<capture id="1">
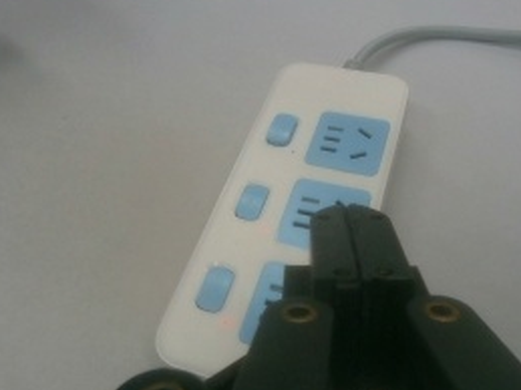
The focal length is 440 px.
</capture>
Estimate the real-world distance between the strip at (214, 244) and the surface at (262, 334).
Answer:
about 0.121 metres
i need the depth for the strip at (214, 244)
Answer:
about 0.187 metres
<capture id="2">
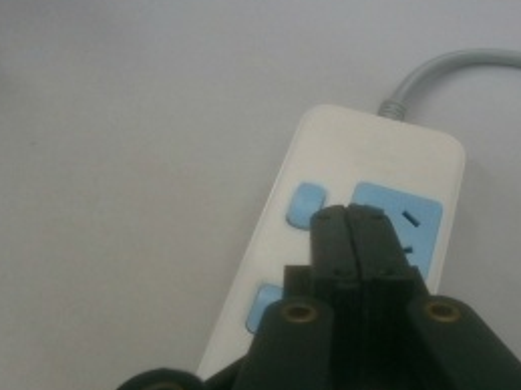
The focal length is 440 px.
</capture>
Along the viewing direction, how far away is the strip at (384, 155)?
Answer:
about 0.175 metres
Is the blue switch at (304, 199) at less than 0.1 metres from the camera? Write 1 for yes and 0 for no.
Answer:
0
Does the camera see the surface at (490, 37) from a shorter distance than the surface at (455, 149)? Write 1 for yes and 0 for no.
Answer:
0
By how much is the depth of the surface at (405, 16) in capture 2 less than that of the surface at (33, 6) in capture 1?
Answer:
0.118 metres
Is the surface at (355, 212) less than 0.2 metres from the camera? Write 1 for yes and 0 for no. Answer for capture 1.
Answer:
1
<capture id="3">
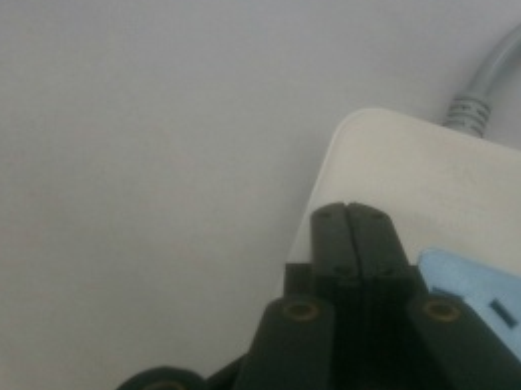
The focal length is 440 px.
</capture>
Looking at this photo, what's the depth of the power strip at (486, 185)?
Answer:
about 0.110 metres
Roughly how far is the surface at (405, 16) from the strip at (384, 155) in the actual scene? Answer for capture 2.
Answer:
about 0.116 metres
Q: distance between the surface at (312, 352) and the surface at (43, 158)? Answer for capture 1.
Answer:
about 0.254 metres
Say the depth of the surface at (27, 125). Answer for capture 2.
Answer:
about 0.243 metres
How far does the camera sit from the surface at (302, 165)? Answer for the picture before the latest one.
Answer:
about 0.178 metres
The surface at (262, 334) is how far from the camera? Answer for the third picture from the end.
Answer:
about 0.067 metres
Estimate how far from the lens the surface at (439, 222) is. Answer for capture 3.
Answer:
about 0.109 metres
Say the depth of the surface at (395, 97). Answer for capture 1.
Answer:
about 0.216 metres
